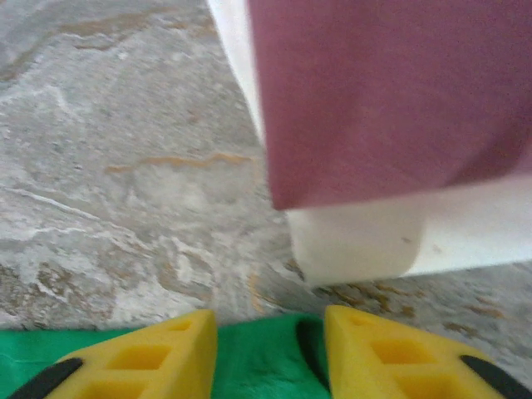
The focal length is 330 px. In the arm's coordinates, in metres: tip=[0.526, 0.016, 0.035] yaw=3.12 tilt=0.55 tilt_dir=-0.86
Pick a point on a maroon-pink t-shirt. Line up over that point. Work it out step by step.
Maroon-pink t-shirt: at (382, 91)
Where the gripper would land: (289, 303)
Error right in the picture ≈ 0.032 m
Error up in the picture ≈ 0.056 m
Picture right, in the arm's axes = (cos(yaw), sin(yaw)) = (cos(3.12), sin(3.12)) = (-1.000, 0.022)
Picture up, in the arm's axes = (-sin(yaw), cos(yaw)) = (-0.022, -1.000)
Move = error right × picture right + error up × picture up = 0.032 × (-1.000, 0.022) + 0.056 × (-0.022, -1.000) = (-0.033, -0.055) m
Goal = tip + move = (0.526, 0.016) + (-0.033, -0.055) = (0.493, -0.039) m
Distance to move = √((-0.033)² + (-0.055)²) = 0.064 m
Lined up before moving (within 0.02 m)? 0.064 ≥ 0.02, so no
